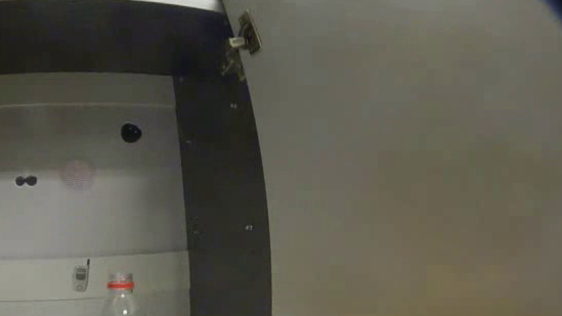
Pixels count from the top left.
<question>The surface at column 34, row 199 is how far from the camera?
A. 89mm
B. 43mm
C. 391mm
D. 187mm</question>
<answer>C. 391mm</answer>
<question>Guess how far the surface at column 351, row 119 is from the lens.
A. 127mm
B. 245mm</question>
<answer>B. 245mm</answer>
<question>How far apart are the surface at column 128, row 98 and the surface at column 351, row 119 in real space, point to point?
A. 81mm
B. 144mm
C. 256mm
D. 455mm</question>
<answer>D. 455mm</answer>
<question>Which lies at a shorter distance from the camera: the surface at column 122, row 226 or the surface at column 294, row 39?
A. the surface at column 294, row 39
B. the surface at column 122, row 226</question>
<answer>A. the surface at column 294, row 39</answer>
